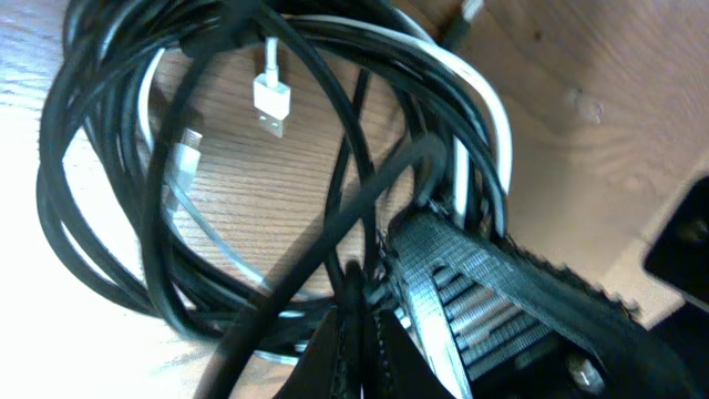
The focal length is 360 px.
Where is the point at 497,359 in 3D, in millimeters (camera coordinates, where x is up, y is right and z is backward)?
(-44, 39, -99)

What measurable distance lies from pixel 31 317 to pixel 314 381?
0.16 m

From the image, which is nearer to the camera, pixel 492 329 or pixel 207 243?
pixel 492 329

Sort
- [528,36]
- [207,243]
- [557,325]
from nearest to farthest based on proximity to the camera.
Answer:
[557,325] → [207,243] → [528,36]

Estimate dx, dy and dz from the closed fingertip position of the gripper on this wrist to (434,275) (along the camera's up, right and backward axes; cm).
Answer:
(1.3, 2.3, -0.6)

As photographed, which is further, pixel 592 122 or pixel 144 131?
pixel 592 122

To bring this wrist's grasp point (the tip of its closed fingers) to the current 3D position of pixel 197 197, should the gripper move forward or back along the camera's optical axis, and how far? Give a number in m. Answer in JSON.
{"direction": "forward", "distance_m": 0.067}

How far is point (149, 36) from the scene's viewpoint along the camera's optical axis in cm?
11.6

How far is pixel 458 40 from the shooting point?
192 millimetres

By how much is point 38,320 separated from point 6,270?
30mm

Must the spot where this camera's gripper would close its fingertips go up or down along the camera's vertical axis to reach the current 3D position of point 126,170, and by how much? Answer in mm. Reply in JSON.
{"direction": "up", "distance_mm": 45}

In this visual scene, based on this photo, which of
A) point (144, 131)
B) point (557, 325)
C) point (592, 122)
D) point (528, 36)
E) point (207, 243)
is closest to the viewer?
point (557, 325)

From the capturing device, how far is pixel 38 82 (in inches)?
4.42

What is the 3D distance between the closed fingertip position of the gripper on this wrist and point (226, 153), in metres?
0.10

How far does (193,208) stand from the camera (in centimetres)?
16.3

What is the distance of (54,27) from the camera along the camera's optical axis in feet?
0.35

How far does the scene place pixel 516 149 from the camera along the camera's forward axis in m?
0.28

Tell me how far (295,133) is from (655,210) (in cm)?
75.9

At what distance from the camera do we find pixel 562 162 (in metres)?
0.34

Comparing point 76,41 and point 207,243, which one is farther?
point 207,243

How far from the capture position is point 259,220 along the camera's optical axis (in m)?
0.19

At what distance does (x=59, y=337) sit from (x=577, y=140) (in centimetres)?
40.1

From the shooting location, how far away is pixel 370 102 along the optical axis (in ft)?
0.61

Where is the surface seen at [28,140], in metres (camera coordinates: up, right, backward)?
(0.020, -0.110, -0.119)

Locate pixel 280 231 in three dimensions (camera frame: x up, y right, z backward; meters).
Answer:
(-0.017, -0.042, -0.199)

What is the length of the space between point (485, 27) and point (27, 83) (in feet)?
0.67

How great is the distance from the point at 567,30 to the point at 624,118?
0.610 ft
